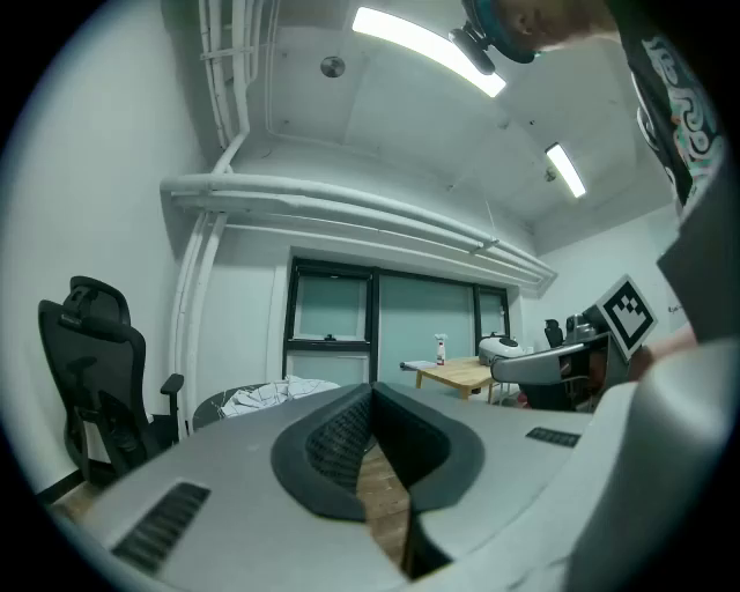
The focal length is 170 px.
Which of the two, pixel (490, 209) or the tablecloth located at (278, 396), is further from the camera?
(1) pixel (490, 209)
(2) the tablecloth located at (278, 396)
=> (1)
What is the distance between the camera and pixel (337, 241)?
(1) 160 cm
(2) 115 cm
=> (1)
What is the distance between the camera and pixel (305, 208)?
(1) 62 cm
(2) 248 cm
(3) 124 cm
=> (3)
